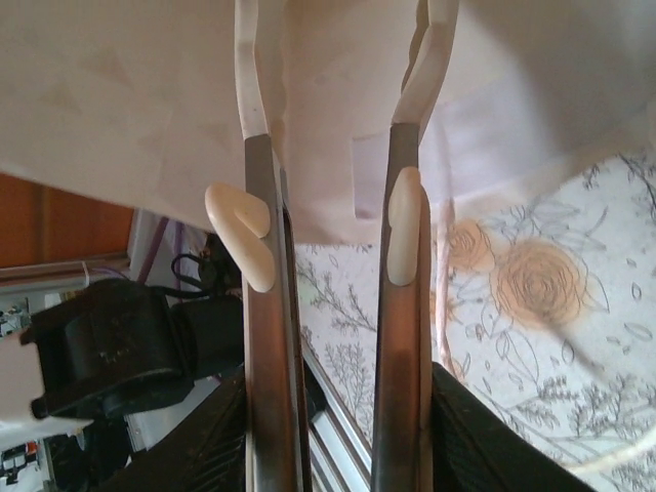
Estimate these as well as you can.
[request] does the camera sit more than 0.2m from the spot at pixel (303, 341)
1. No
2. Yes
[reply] 2.
